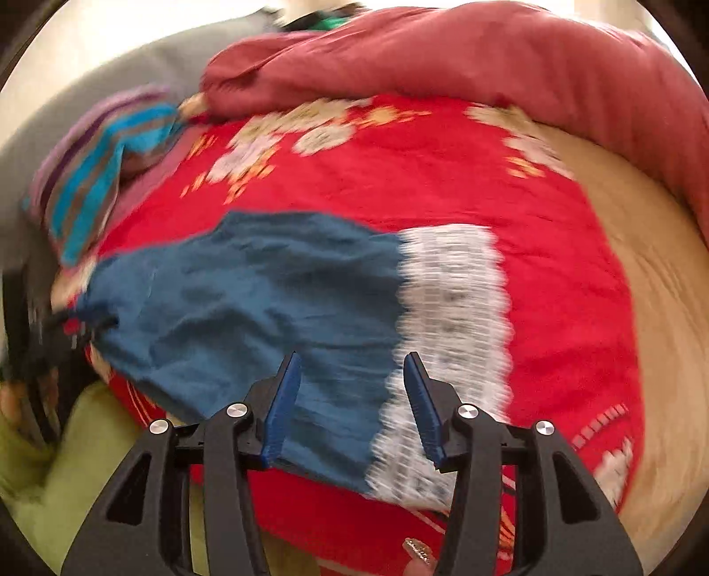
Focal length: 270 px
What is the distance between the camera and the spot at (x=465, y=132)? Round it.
35 centimetres
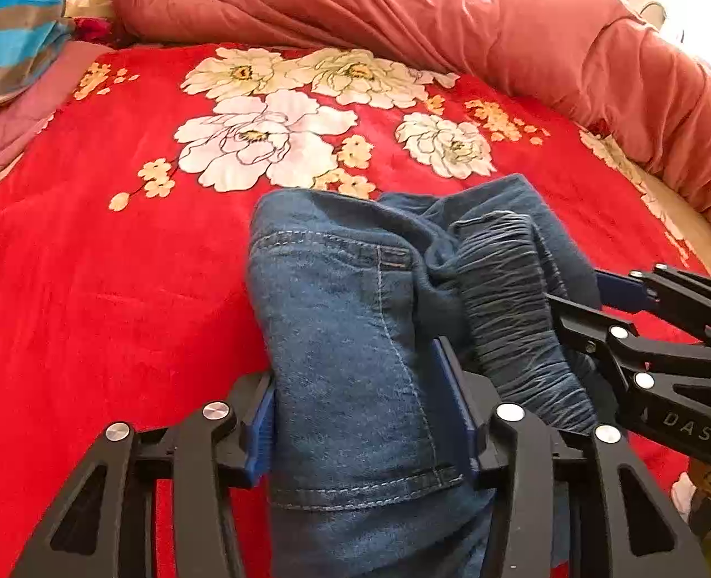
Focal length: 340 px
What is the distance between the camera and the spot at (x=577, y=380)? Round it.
11 centimetres
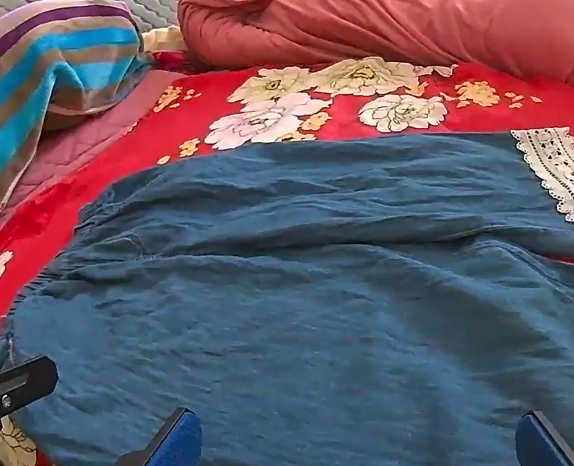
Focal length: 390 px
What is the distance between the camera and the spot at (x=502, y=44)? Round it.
49 centimetres
